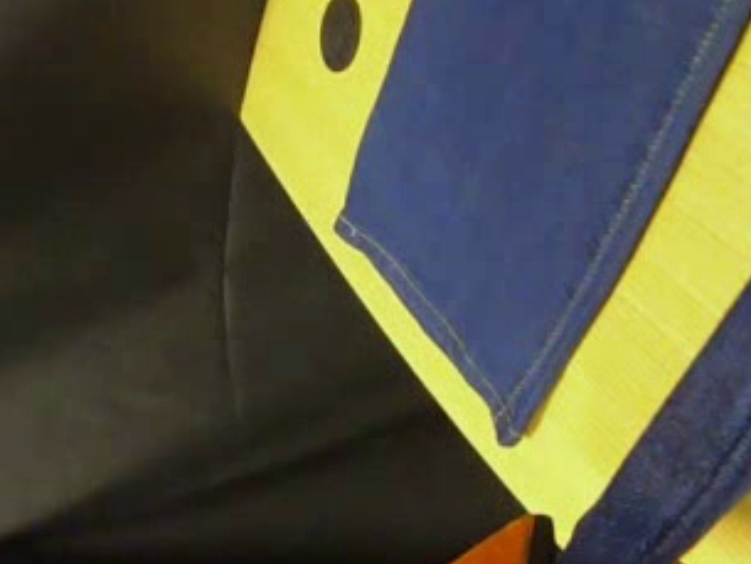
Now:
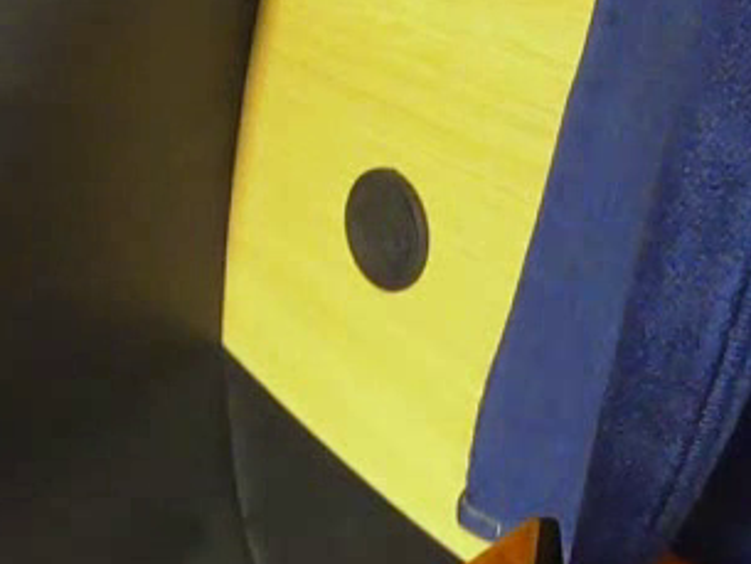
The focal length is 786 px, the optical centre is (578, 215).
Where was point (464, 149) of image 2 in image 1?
out of view
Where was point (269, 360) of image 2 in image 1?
[267, 116]
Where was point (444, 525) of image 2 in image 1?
[329, 218]
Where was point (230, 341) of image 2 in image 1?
[248, 106]
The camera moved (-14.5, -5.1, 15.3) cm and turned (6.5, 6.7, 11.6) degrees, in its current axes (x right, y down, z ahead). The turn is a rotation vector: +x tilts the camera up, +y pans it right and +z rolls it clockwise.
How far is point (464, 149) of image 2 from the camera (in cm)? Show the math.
Same point in image 1: out of view, so can't triangulate
Estimated depth ≈ 25.5 cm
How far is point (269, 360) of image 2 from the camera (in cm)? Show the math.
Same point in image 1: (267, 116)
Lens distortion: too large to triangulate
Estimated depth ≈ 36.8 cm
